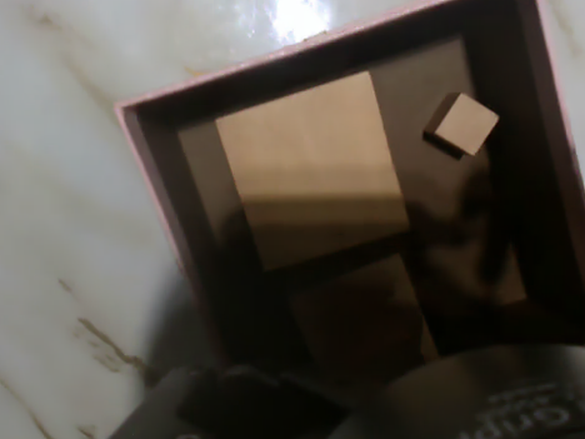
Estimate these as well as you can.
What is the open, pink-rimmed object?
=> It is a box.
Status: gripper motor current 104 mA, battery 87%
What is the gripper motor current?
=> 104 mA
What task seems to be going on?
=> The gripper seems to be picking up or placing blocks in a container.
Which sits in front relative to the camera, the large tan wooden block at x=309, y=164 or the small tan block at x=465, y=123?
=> the large tan wooden block
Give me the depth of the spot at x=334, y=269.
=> 22.5 cm
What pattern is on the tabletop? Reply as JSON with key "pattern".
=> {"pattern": "marble-like veins"}
